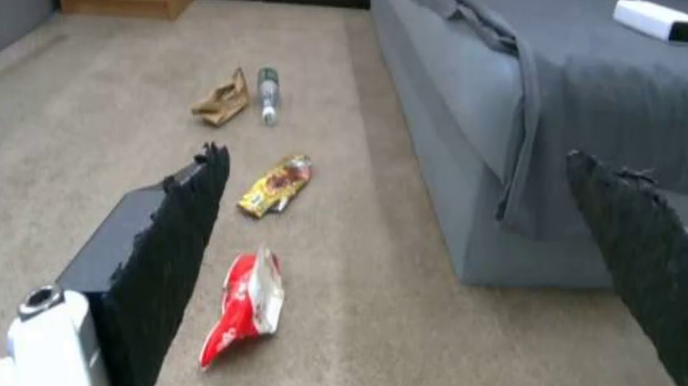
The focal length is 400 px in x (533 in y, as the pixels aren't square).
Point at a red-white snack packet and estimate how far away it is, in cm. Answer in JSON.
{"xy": [245, 307], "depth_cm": 52.0}
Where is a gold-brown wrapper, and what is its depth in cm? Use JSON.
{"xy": [278, 184], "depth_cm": 80.4}
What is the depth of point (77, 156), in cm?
84.1
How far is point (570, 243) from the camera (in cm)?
62.0
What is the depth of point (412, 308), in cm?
62.2
